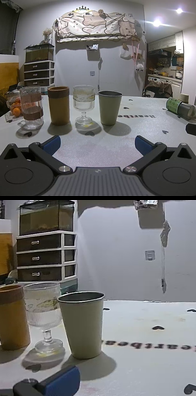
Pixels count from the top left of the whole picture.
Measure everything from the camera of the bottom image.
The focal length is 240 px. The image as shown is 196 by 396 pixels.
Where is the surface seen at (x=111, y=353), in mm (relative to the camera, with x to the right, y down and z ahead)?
(22, 99, 420)

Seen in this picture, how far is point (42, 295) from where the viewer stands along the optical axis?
0.42 meters

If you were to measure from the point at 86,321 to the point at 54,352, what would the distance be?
0.362 ft

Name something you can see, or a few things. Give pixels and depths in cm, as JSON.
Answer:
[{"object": "white table", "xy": [169, 339], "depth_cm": 45.5}]

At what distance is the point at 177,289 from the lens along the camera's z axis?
1312 millimetres

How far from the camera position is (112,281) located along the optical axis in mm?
1460

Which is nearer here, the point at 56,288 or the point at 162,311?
the point at 56,288

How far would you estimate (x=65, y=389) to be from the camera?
117 millimetres

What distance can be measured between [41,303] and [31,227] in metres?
1.12

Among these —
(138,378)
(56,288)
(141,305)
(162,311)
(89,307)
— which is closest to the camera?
(138,378)

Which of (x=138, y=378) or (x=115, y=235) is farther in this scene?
(x=115, y=235)

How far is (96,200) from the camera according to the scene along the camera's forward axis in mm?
1391

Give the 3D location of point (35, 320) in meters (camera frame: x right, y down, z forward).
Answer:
(-0.116, 0.039, 0.423)

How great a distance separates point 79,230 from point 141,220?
400mm

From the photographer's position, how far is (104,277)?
4.840 feet

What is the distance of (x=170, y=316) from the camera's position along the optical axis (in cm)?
60.1

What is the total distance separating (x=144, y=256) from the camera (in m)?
1.35

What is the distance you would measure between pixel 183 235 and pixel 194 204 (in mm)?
189
